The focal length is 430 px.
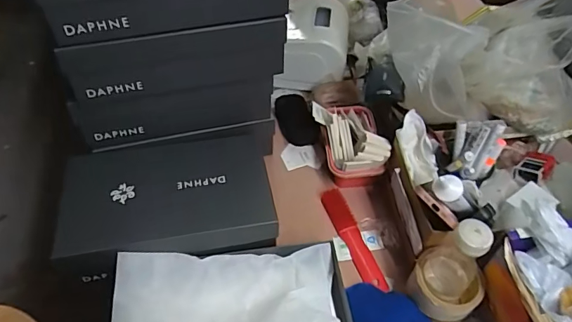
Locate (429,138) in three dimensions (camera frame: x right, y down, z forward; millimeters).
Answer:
(232, -36, 685)

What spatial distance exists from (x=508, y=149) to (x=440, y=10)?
0.264 metres

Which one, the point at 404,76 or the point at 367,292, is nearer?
the point at 367,292

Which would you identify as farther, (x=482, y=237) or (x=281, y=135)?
(x=281, y=135)

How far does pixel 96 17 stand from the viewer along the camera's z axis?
0.500m

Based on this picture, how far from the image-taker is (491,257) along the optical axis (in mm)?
556

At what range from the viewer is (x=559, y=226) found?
0.496 m

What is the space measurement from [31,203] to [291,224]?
111.4 centimetres

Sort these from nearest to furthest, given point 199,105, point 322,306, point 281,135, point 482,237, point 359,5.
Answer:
point 482,237
point 322,306
point 199,105
point 281,135
point 359,5

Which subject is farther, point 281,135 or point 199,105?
point 281,135

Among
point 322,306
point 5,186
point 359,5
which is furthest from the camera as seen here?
point 5,186

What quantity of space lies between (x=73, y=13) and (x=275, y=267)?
423 mm

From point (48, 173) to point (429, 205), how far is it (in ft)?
4.358

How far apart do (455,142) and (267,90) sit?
307mm

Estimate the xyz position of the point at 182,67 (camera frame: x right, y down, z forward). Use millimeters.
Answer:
(-144, -130, 592)

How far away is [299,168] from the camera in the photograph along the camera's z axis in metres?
0.784

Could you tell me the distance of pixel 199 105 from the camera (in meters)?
0.658

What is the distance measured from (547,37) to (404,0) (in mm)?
218

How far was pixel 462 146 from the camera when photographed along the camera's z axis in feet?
2.182

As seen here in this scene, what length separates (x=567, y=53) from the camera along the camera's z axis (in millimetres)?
611

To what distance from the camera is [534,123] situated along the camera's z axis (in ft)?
2.205

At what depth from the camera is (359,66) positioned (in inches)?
37.16

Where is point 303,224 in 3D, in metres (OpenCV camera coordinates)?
(0.029, 0.107, 0.712)
